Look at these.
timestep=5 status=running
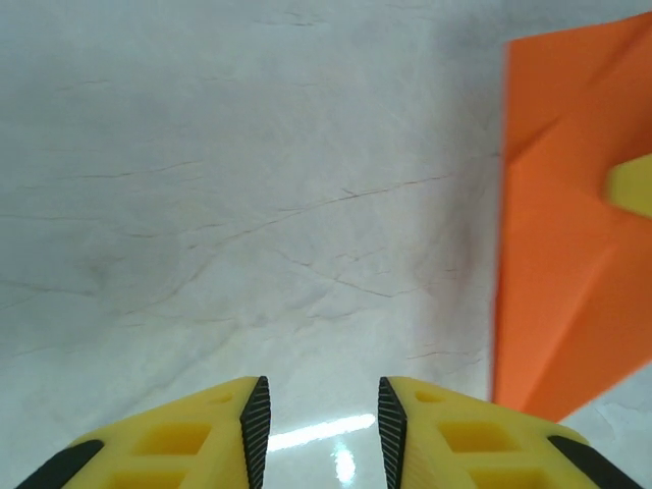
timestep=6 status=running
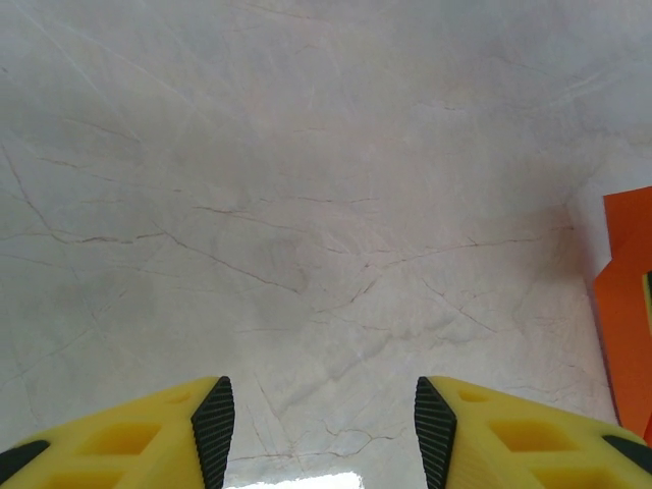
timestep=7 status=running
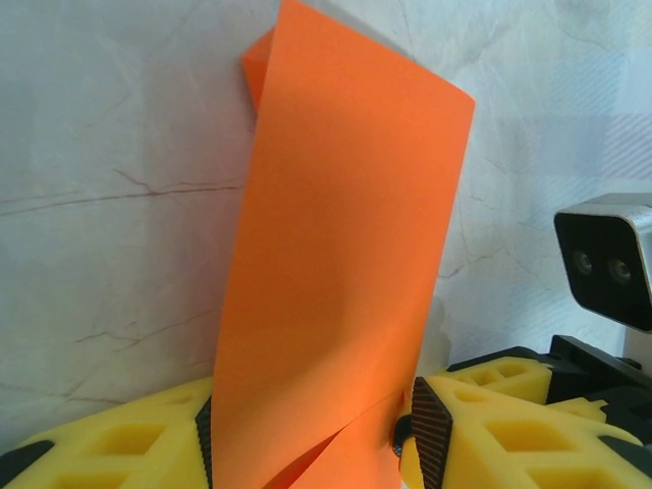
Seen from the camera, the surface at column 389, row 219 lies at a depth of 4.3in.
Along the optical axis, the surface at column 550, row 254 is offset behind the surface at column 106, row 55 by 7.1in.
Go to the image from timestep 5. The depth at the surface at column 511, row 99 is 6.6in.
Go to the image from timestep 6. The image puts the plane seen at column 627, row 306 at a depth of 10.0in.
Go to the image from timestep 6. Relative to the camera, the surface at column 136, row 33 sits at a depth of 6.1in.
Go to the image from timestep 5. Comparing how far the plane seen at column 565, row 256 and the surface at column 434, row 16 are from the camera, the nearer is the plane seen at column 565, row 256.
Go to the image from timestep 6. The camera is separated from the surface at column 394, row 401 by 7.5in.
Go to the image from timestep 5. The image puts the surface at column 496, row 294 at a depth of 6.7in.
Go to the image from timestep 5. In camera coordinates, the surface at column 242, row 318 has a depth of 6.4in.
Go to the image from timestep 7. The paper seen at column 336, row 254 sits 3.8in from the camera.
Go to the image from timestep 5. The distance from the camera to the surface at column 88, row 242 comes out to 5.6in.
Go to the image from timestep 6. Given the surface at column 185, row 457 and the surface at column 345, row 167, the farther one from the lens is the surface at column 345, row 167.
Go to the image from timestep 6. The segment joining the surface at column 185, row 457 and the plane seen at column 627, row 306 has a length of 11.4in.
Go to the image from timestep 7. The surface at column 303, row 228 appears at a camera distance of 3.4in.
